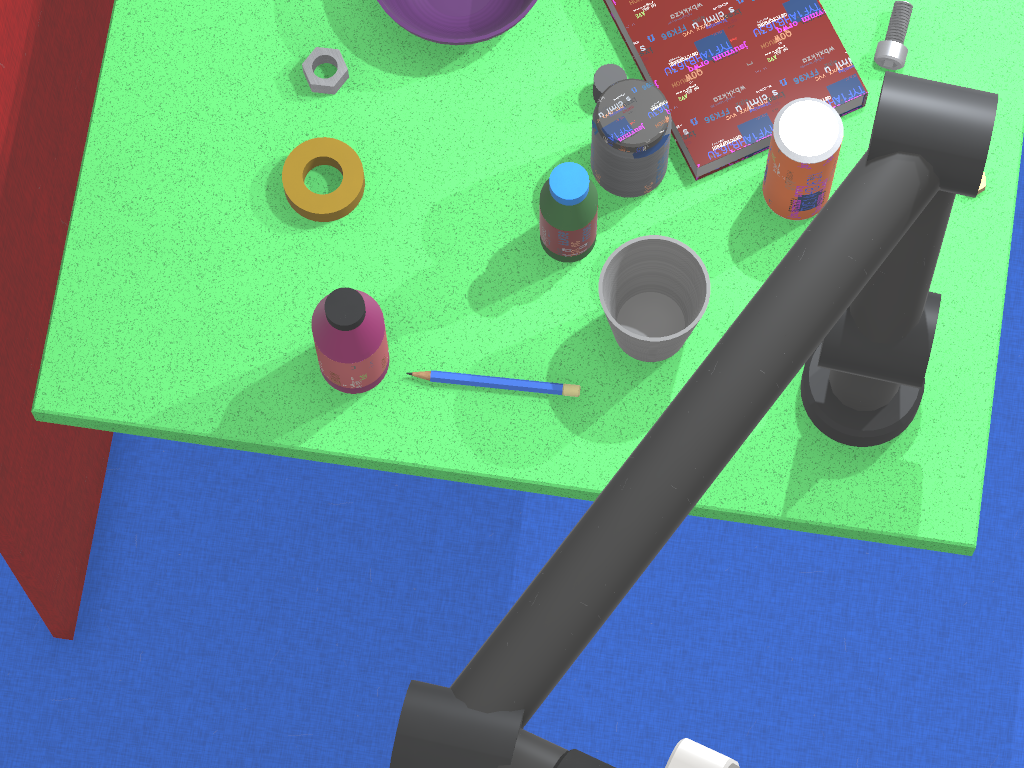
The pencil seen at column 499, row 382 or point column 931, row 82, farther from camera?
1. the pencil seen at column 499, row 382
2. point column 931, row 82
1
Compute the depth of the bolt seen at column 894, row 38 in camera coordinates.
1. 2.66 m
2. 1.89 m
1
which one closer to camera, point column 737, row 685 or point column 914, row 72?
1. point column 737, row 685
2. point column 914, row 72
2
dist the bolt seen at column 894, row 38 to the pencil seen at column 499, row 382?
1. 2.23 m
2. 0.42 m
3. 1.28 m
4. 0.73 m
2
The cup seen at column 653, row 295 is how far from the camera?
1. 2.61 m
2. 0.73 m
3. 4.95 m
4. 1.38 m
1
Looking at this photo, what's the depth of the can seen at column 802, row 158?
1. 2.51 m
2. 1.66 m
1
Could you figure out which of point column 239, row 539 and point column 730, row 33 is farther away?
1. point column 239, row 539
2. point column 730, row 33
1
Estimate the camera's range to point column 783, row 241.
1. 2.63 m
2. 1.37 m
1
